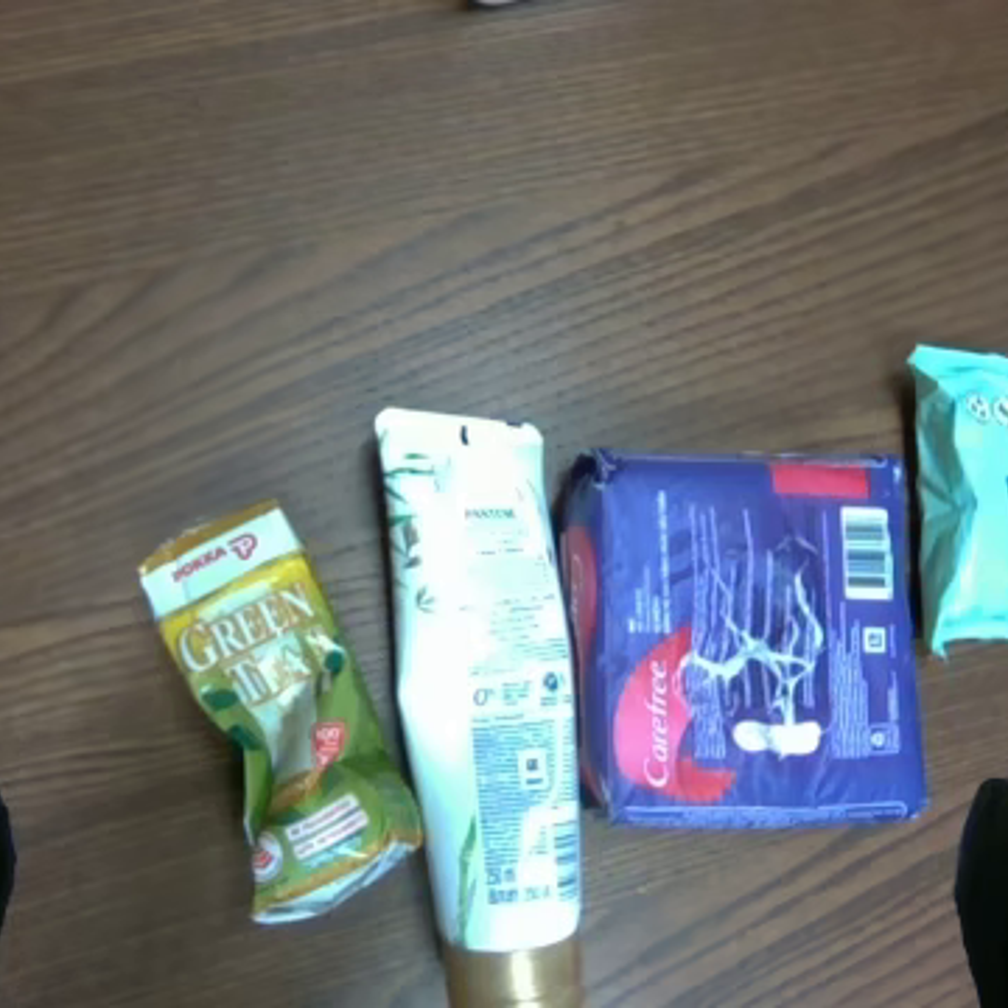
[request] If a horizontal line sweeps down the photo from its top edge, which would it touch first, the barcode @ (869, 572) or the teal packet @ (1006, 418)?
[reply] The teal packet
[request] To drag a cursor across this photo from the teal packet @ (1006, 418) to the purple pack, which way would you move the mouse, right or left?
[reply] Left
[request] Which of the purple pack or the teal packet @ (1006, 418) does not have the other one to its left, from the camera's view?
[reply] The purple pack
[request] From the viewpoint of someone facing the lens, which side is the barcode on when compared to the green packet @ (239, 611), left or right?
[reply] Left
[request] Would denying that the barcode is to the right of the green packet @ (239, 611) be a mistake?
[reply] Yes
